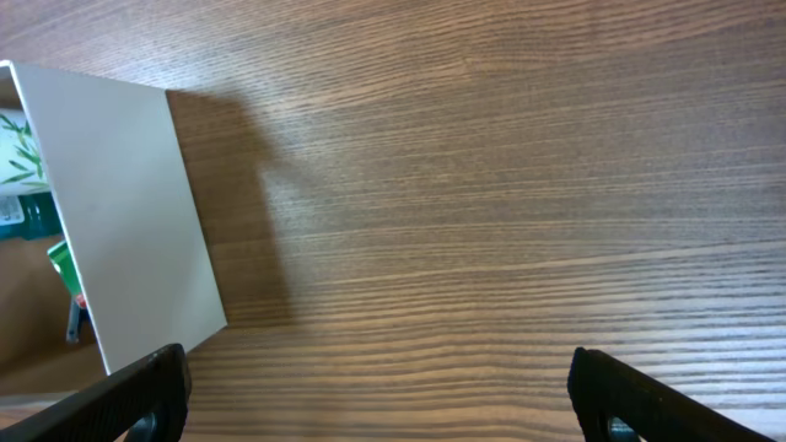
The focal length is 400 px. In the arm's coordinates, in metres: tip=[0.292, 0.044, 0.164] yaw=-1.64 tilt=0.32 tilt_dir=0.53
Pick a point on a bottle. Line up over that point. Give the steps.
Bottle: pixel (28, 210)
Going straight down, the gripper lands at: (440, 229)
Offset right in the image ~ -0.295 m
Offset up in the image ~ 0.008 m
Image right, in the arm's axes = (cos(yaw), sin(yaw)) = (cos(-1.64), sin(-1.64)) = (-0.069, -0.998)
Image up, in the arm's axes = (-sin(yaw), cos(yaw)) = (0.998, -0.069)
Move = offset right * image right + offset up * image up = -0.295 * (-0.069, -0.998) + 0.008 * (0.998, -0.069) = (0.028, 0.294) m
Target = tip + move = (0.292, 0.044) + (0.028, 0.294) = (0.320, 0.338) m
Length of the move = sqrt(0.028**2 + 0.294**2) = 0.295 m
Lined up before the move (within 0.02 m)? 0.295 >= 0.02, so no
